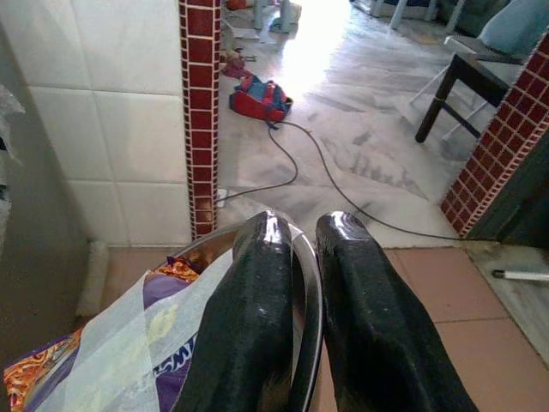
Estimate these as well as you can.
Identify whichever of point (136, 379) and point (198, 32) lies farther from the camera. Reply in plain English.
Point (198, 32), by depth.
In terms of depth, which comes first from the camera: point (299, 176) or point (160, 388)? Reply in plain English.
Point (160, 388), I think.
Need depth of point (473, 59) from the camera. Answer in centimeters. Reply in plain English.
Looks like 137.0 cm.
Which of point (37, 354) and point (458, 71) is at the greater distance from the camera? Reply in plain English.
Point (458, 71) is deeper.
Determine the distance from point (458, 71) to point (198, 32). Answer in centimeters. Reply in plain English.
Around 116.9 cm.
